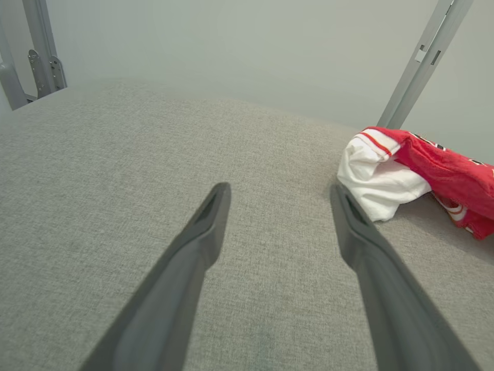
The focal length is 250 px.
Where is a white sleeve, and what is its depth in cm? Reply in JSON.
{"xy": [381, 181], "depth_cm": 23.5}
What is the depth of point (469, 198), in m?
0.228
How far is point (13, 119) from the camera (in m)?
0.277
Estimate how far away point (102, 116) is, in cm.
30.3
